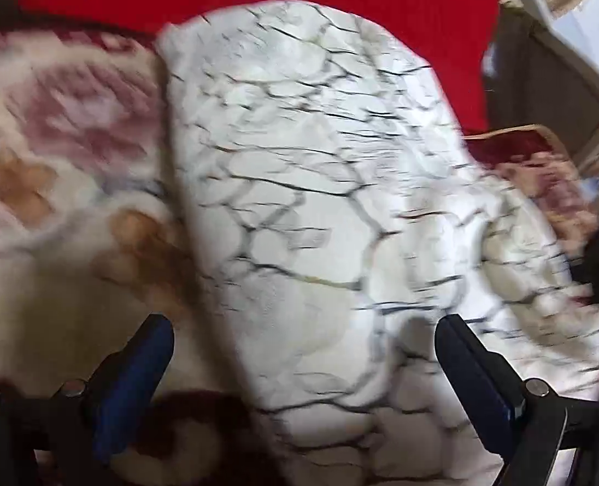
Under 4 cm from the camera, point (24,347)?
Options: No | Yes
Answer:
No
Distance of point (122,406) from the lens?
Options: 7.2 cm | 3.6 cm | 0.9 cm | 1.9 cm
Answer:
7.2 cm
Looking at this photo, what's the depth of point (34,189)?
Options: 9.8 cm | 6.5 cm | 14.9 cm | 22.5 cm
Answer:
14.9 cm
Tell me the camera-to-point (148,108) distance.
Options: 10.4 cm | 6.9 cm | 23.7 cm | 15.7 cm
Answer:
23.7 cm
